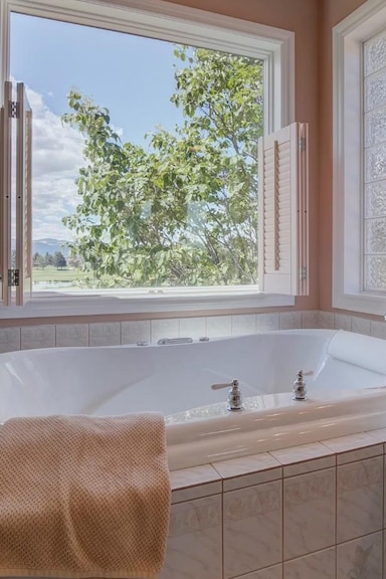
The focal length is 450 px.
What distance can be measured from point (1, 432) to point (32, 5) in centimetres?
205

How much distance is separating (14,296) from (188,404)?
92cm

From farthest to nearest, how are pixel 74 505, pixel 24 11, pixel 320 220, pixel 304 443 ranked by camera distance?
pixel 320 220, pixel 24 11, pixel 304 443, pixel 74 505

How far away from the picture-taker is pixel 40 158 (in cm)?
235

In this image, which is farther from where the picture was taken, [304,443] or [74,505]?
[304,443]

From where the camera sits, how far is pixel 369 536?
3.92 ft

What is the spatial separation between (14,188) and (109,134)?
0.67 metres

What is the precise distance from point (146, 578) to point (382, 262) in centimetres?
188

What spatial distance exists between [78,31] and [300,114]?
1287 millimetres

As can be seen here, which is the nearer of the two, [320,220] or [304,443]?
[304,443]

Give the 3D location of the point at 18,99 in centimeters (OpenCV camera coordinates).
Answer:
(-72, -80, 192)

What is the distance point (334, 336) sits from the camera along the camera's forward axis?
7.18 feet

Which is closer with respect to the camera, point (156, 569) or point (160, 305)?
point (156, 569)

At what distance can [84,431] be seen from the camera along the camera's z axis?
1.14 meters

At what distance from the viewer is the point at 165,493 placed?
0.99m

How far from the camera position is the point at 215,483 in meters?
1.05

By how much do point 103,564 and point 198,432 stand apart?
1.10 ft

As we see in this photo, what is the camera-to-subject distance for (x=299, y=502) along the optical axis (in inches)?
43.8

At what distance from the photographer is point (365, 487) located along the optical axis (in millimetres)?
1179

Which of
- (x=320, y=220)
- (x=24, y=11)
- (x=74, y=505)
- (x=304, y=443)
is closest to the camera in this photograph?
(x=74, y=505)

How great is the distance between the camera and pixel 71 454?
42.7 inches

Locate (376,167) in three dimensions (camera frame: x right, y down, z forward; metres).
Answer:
(1.00, -0.67, 2.31)

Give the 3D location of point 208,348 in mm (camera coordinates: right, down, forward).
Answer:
(85, 286, 2252)
